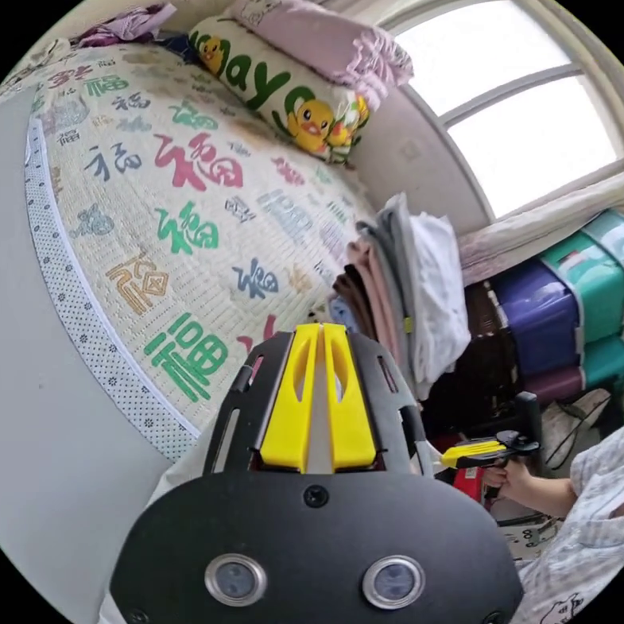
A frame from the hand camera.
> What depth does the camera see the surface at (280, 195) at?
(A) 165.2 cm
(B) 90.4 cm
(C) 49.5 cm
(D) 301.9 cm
(C) 49.5 cm
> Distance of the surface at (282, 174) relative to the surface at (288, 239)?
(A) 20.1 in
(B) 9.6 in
(B) 9.6 in
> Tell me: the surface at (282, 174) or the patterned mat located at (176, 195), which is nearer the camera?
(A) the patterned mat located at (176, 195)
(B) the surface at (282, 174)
(A) the patterned mat located at (176, 195)
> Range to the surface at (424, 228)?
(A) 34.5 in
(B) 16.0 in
(B) 16.0 in
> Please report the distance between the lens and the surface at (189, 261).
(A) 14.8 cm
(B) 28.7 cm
(B) 28.7 cm
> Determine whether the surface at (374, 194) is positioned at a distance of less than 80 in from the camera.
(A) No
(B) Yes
(B) Yes
